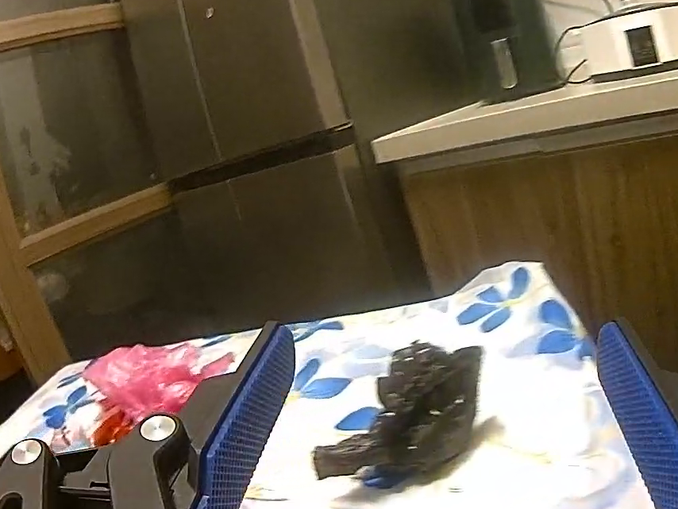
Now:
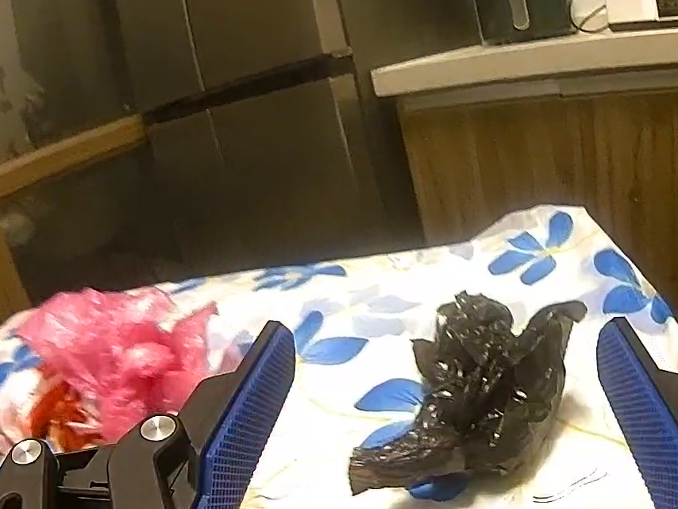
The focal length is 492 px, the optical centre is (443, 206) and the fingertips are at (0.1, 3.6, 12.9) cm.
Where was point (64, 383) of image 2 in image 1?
[121, 412]
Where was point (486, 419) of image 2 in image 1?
[411, 430]
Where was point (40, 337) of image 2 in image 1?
[103, 379]
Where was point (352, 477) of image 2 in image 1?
[316, 466]
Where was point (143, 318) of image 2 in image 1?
[178, 364]
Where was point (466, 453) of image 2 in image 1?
[392, 452]
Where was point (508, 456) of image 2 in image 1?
[424, 456]
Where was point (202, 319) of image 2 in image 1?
[222, 364]
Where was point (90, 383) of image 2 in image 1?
[141, 411]
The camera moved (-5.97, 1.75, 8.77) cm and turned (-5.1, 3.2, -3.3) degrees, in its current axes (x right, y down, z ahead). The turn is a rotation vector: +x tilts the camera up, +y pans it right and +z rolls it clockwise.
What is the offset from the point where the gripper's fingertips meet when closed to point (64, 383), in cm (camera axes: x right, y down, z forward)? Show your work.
Match in image 1: (121, 412)
Lens distortion: too large to triangulate
Depth by eye ≈ 19.7 cm
Right of the camera ≈ -20.8 cm
Down from the camera ≈ 9.7 cm
Offset = (right, down, depth) − fingertips = (-20.8, 9.7, 19.7) − (0.1, 3.6, 12.9) = (-20.9, 6.1, 6.8) cm
If I closed now, would that point be between the fingertips? no
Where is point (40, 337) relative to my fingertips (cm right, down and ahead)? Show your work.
Match in image 1: (103, 379)
Lens distortion: too large to triangulate
Depth by eye ≈ 19.3 cm
Right of the camera ≈ -21.9 cm
Down from the camera ≈ 7.1 cm
Offset = (right, down, depth) − fingertips = (-21.9, 7.1, 19.3) − (0.1, 3.6, 12.9) = (-22.0, 3.5, 6.4) cm
If I closed now, would that point be between the fingertips? no
